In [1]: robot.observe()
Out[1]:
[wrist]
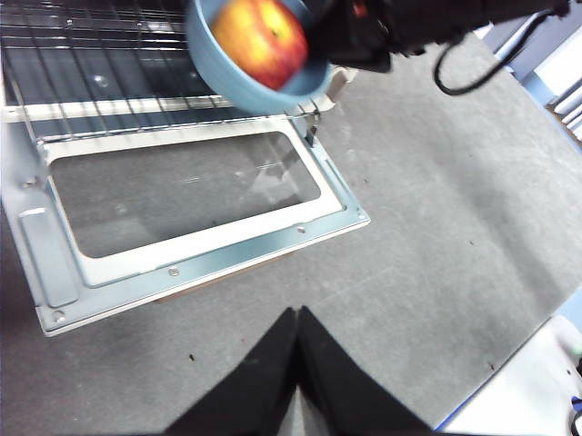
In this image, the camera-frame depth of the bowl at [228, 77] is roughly 309 mm.
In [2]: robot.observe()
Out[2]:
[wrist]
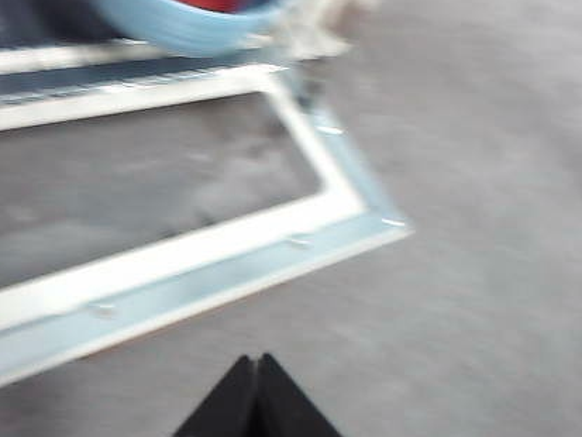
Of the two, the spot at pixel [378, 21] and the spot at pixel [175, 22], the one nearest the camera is the spot at pixel [175, 22].
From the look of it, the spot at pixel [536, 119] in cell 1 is 894 mm from the camera.
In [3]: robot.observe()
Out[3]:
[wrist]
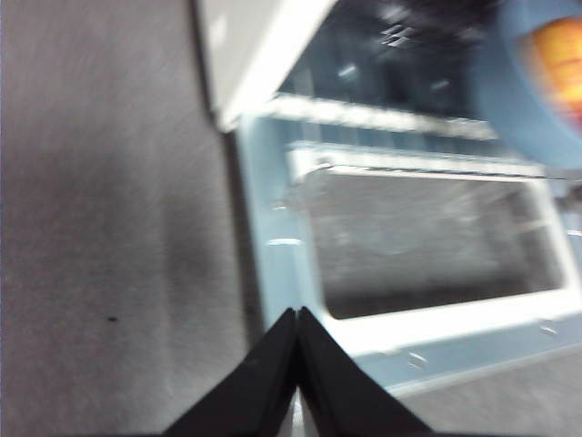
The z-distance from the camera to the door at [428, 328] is 250 mm.
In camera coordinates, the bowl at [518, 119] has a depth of 273 mm.
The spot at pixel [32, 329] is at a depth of 199 mm.
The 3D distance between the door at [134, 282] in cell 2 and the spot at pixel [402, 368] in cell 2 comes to 188 mm.
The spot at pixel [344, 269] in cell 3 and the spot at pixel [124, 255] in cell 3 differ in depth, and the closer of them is the spot at pixel [124, 255] in cell 3.
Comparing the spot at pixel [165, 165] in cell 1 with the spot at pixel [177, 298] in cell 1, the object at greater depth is the spot at pixel [165, 165] in cell 1.
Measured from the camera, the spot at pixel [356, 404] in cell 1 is 71 mm away.
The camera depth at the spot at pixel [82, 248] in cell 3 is 220 mm.
